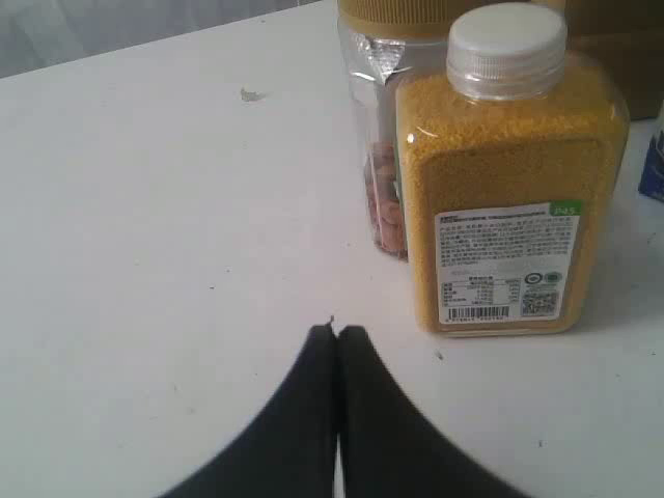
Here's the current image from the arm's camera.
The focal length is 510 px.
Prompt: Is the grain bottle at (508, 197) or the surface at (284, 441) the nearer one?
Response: surface at (284, 441)

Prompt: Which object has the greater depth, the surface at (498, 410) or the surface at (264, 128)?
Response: surface at (264, 128)

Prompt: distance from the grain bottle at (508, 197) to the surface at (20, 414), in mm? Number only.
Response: 273

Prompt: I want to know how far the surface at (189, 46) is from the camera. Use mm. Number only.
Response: 633

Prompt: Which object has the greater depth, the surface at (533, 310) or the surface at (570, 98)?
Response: surface at (533, 310)

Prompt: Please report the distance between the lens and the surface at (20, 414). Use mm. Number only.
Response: 278

